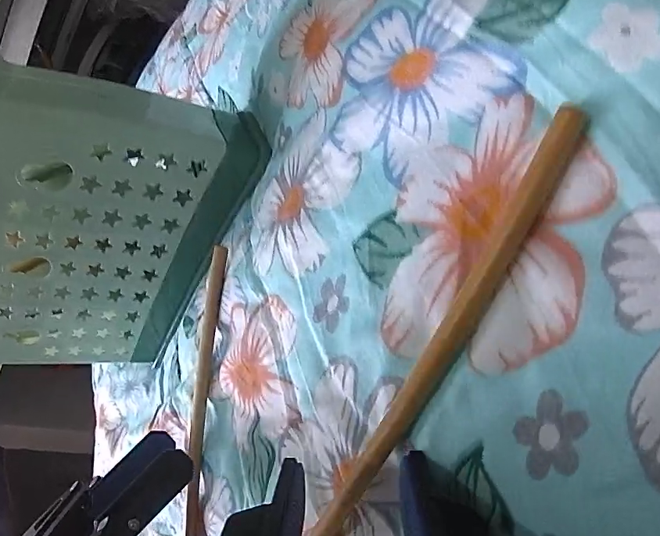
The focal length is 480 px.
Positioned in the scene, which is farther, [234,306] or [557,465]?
[234,306]

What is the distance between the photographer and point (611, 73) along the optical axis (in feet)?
0.291

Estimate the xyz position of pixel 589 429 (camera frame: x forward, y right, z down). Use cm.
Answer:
(8.0, 5.1, 3.0)

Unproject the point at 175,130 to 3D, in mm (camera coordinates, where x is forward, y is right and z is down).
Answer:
(214, -72, -67)

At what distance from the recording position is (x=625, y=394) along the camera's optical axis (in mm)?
76

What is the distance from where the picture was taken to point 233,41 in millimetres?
275

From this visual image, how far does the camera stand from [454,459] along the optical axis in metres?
0.106

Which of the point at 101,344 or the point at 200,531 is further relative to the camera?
the point at 101,344

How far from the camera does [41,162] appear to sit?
7.29 inches

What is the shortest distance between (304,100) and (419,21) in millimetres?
72

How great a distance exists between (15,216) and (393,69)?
0.592 ft

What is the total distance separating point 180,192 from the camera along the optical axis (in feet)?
0.773

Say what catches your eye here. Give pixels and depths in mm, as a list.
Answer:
- holder [96, 245]: 234 mm

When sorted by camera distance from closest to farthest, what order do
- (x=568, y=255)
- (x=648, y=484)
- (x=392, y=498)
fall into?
1. (x=648, y=484)
2. (x=568, y=255)
3. (x=392, y=498)

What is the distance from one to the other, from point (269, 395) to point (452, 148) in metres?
0.114

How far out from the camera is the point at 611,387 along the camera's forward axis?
7.9cm

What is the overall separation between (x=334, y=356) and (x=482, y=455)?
0.213 feet

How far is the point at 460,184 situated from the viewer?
12.3 cm
